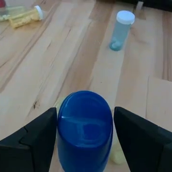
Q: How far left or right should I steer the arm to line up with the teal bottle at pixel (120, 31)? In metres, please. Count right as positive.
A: 0.067
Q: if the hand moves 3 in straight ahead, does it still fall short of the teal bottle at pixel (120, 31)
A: Yes.
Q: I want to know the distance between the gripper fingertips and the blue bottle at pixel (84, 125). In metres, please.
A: 0.012
